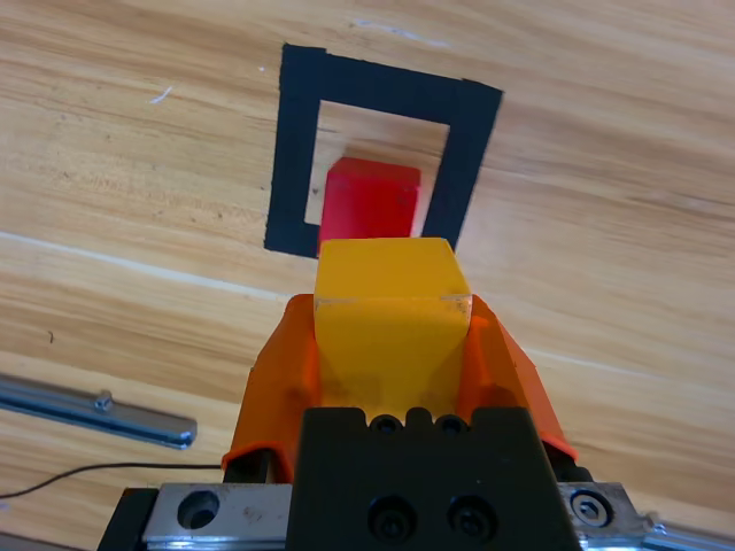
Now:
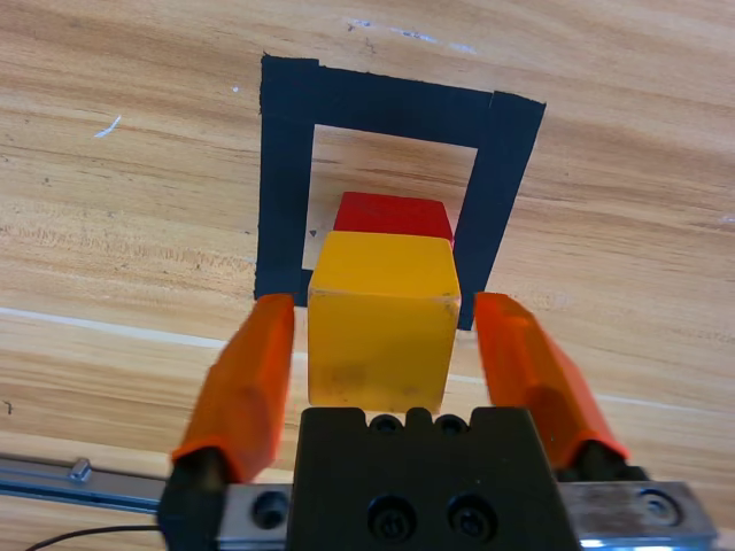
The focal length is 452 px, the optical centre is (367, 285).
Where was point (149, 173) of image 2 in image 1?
[188, 135]
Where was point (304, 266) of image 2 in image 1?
[307, 220]
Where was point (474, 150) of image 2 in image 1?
[447, 127]
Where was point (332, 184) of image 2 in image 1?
[332, 150]
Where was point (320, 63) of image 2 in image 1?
[327, 51]
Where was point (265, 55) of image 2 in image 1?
[286, 44]
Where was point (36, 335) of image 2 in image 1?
[81, 271]
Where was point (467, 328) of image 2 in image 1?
hidden
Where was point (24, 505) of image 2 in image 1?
[51, 435]
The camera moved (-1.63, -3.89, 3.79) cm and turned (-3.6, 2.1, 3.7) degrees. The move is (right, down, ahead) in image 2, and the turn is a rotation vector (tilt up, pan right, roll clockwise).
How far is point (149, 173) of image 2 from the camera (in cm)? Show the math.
Same point in image 1: (188, 135)
Lens distortion: small
Without the rotation = (188, 135) rotated by (3.6, -2.1, -3.7) degrees = (154, 113)
Disparity in y = 113 - 173 = -60 px
Pixels from centre = 113 - 285 = -172 px
Depth = (focal length * move down - pixels from centre * move ahead) / disparity = (452 * (-3.89) - (-172) * 3.79) / (-60) = (-1758.28 - (-651.88)) / (-60) = -1106.4 / (-60) = 18.4 cm
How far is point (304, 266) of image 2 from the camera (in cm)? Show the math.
Same point in image 1: (307, 220)
Lens distortion: small
Without the rotation = (307, 220) rotated by (3.6, -2.1, -3.7) degrees = (284, 195)
Disparity in y = 195 - 266 = -71 px
Pixels from centre = 195 - 285 = -90 px
Depth = (focal length * move down - pixels from centre * move ahead) / disparity = (452 * (-3.89) - (-90) * 3.79) / (-71) = (-1758.28 - (-341.1)) / (-71) = -1417.18 / (-71) = 20.0 cm
